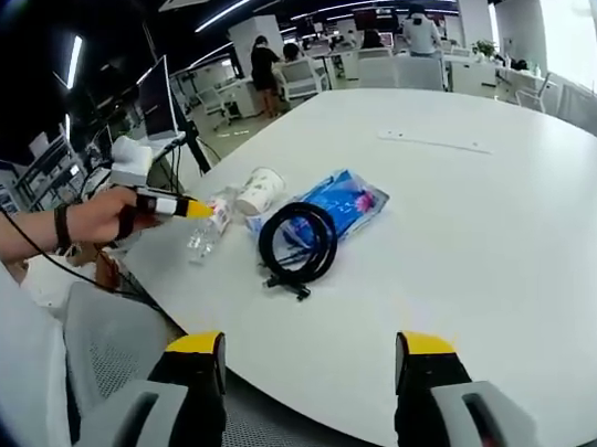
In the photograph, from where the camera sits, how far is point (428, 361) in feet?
0.23

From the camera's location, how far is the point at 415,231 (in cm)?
30.7

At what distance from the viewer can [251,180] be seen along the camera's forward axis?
416mm

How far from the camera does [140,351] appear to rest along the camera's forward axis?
0.22m

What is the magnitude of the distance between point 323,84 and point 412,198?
2.97 m

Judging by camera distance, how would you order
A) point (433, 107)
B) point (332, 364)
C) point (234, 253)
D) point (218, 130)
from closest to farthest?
1. point (332, 364)
2. point (234, 253)
3. point (433, 107)
4. point (218, 130)

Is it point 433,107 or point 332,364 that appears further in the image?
point 433,107

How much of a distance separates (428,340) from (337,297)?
0.19 meters

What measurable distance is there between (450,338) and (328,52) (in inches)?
152.28

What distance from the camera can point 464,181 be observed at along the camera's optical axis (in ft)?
1.15

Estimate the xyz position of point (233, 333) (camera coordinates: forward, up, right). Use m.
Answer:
(0.266, -0.140, -0.083)

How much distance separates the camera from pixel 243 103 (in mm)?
4009

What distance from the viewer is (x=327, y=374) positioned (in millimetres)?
203

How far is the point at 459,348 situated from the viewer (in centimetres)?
17.5

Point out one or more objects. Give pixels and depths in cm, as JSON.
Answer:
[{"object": "strip", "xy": [432, 142], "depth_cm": 47.3}]

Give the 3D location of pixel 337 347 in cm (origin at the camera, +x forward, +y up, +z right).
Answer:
(22.3, -13.3, 4.2)

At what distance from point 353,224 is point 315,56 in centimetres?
349.7

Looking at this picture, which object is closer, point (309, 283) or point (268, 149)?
point (309, 283)
